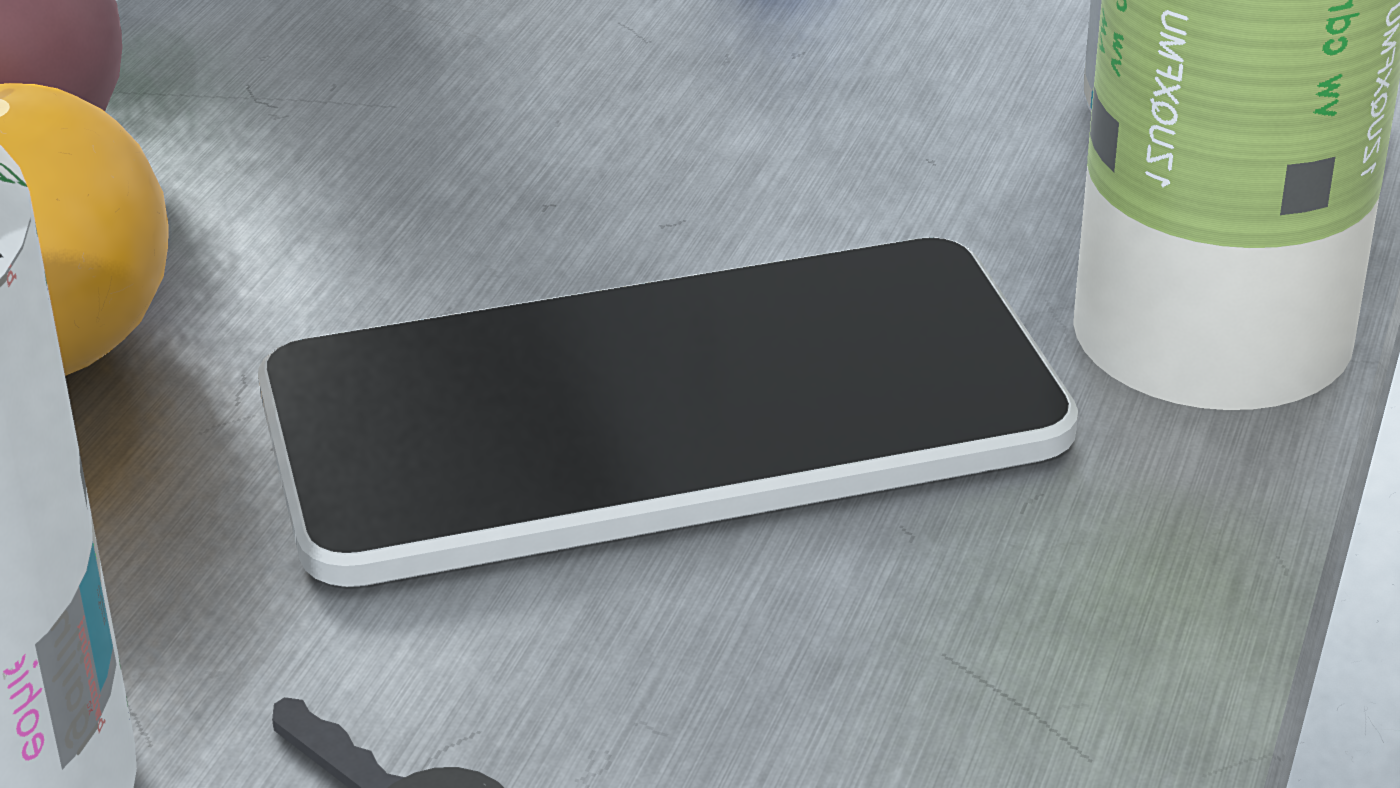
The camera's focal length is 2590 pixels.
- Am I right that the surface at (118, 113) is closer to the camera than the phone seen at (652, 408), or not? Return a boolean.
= false
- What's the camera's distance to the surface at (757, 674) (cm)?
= 47.3
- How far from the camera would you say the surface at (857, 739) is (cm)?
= 45.9
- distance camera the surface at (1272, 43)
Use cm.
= 48.6
